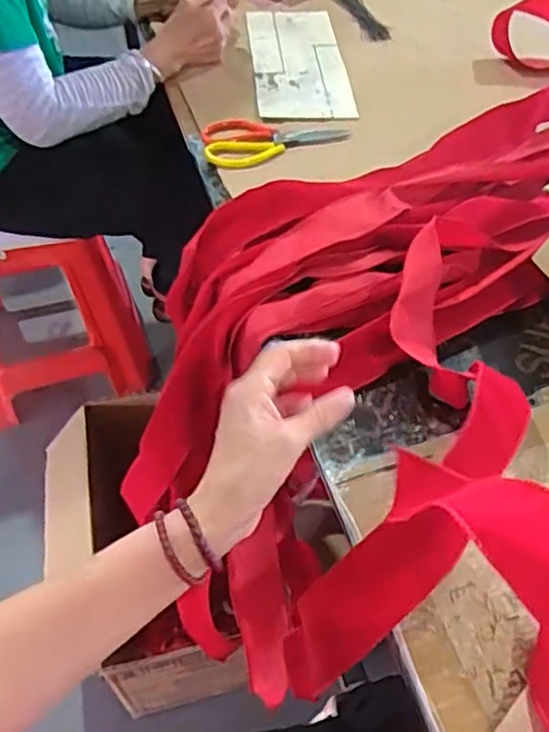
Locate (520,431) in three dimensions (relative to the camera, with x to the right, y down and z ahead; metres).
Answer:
(0.214, 0.057, 0.547)

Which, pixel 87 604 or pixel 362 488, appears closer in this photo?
pixel 87 604

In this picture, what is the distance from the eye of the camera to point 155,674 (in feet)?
3.201

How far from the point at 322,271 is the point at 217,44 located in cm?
53.7

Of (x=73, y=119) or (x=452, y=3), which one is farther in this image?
(x=452, y=3)

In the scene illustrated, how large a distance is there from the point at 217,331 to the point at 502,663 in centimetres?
44.3

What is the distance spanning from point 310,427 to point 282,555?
346 millimetres

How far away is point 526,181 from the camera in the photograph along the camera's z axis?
79.1 cm

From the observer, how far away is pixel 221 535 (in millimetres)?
398

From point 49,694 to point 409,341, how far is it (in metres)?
0.411

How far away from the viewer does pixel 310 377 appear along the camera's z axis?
483mm

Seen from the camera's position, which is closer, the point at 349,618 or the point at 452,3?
the point at 349,618

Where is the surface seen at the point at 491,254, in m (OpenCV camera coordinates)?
(0.244, -0.124, 0.709)

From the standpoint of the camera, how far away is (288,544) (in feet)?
2.375

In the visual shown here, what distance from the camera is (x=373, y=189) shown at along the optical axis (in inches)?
30.60

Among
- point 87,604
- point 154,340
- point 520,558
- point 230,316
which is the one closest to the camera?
point 520,558

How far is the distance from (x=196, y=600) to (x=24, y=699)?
476mm

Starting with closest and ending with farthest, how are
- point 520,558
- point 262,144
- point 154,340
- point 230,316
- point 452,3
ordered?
point 520,558, point 230,316, point 262,144, point 452,3, point 154,340

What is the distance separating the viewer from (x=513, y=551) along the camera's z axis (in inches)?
12.13

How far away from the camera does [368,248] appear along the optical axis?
71.9cm

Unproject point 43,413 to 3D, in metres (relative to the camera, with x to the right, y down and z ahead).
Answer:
(-0.491, 0.104, 1.513)

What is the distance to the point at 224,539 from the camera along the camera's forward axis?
405 millimetres

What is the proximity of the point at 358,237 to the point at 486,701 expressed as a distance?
1.539 feet
